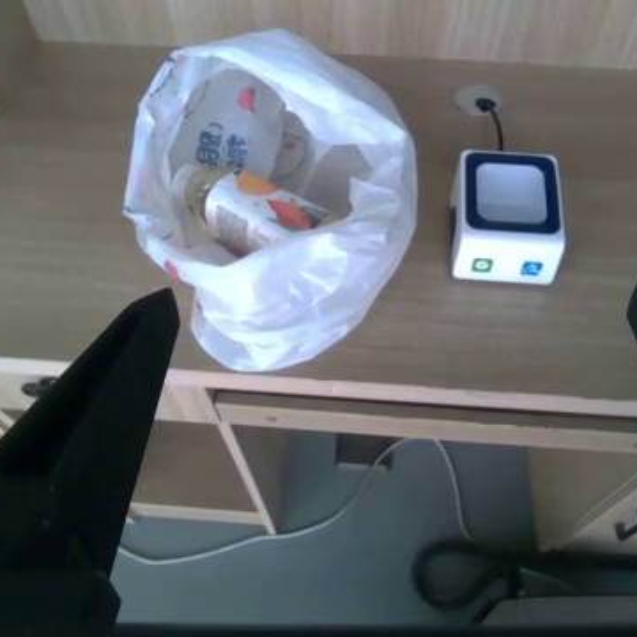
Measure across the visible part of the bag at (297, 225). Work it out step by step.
Real size ≈ 28.2 cm
Edge pixels: (190, 48), (357, 324)
Size in pixels = sqrt((357 - 190)^2 + (324 - 48)^2) = 323 px
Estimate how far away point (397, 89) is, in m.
0.72
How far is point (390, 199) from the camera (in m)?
0.49
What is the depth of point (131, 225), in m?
0.60
